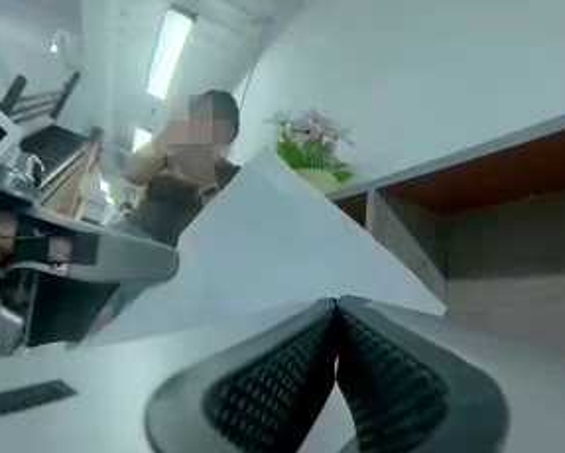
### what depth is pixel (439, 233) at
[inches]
around 13.6 in

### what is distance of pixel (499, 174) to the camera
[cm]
around 21.4 cm

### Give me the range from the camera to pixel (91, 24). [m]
around 2.066 m

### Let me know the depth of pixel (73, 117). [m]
around 3.612 m

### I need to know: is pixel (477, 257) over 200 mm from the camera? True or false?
true

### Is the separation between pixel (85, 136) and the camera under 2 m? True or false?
false

